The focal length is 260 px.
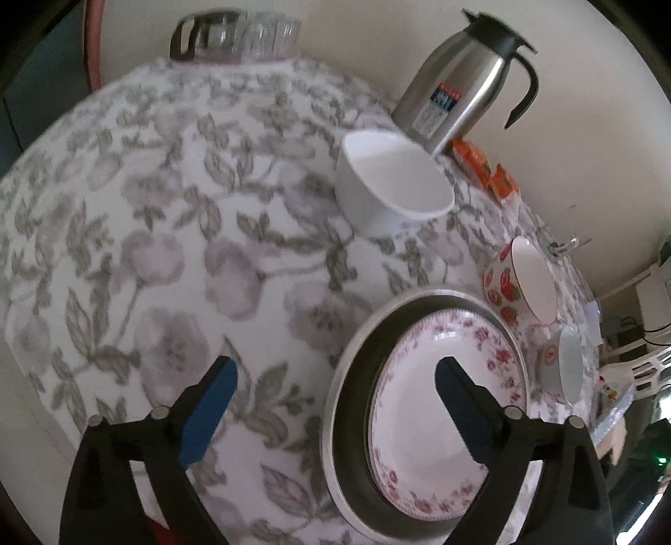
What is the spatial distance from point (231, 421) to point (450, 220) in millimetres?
323

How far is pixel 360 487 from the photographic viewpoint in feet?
0.428

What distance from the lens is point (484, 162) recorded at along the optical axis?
0.351 metres

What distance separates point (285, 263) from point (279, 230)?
3.2 centimetres

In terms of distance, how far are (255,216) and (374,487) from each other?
0.764 feet

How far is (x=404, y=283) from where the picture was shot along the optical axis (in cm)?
23.9

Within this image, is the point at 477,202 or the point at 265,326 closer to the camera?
the point at 265,326

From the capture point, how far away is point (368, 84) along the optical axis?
0.409 meters

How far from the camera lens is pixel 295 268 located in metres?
0.208

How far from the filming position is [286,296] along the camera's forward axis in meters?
0.198

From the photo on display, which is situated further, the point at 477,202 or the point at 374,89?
the point at 374,89

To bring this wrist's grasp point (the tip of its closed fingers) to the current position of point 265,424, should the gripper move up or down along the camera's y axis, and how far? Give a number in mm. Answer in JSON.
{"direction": "down", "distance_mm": 60}

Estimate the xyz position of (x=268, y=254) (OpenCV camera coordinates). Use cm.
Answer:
(-5.4, -2.8, 20.5)

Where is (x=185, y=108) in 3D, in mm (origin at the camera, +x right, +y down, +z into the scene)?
(-199, -241, 238)

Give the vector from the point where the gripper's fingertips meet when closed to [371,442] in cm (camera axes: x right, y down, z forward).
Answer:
(2.3, 6.1, 0.8)

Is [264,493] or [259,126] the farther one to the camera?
[259,126]

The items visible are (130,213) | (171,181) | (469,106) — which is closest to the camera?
(130,213)

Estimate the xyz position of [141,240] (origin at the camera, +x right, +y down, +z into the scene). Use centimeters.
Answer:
(-16.4, -4.1, 17.1)

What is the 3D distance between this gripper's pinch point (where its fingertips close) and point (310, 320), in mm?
70

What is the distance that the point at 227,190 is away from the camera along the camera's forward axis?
21.4 centimetres

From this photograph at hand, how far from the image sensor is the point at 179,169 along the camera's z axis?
20.5cm

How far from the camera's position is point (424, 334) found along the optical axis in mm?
194

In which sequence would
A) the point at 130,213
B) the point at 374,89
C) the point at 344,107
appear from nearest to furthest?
1. the point at 130,213
2. the point at 344,107
3. the point at 374,89

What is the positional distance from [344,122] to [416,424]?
378mm

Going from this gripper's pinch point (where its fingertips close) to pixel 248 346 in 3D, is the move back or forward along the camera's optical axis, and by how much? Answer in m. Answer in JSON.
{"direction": "forward", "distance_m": 0.044}

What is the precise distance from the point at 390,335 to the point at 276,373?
85 mm

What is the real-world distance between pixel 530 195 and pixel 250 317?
65.1 cm
